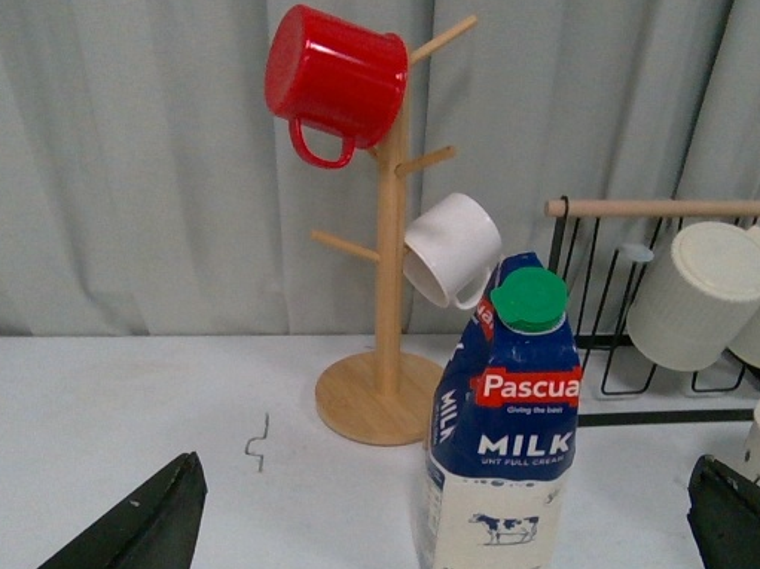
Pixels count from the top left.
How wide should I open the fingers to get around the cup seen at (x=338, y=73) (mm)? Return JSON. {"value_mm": 88}
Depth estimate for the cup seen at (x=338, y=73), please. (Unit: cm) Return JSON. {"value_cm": 34.4}
